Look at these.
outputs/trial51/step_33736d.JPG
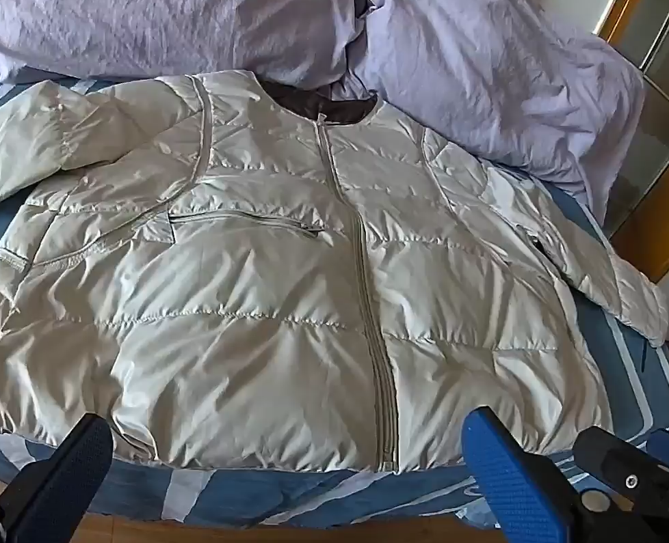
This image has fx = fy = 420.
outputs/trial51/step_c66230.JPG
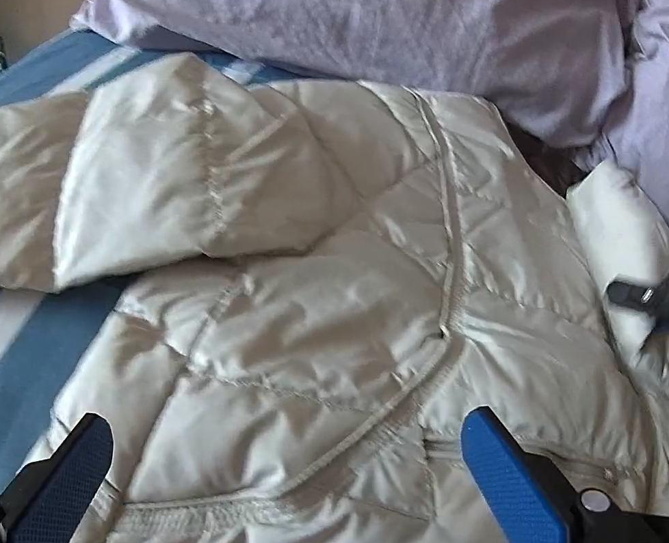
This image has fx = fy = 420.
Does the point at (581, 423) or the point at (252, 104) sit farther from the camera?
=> My answer is the point at (252, 104).
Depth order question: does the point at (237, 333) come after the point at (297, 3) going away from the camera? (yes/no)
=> No
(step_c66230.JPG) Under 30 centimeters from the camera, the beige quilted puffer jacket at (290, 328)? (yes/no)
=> Yes
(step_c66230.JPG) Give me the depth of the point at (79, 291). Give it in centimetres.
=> 19.2 centimeters or so.
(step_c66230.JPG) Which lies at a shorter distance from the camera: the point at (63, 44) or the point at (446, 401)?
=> The point at (446, 401) is closer.
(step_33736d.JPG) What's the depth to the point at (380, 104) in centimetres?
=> Depth: 60.9 centimeters.
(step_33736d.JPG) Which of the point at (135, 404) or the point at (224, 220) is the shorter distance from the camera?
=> The point at (135, 404) is closer to the camera.
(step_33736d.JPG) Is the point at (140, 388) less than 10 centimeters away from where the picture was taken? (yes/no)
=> No
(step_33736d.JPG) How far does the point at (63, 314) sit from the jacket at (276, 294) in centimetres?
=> Close to 14.6 centimeters.
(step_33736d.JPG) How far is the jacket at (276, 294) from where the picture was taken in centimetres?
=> It's about 28.1 centimeters away.
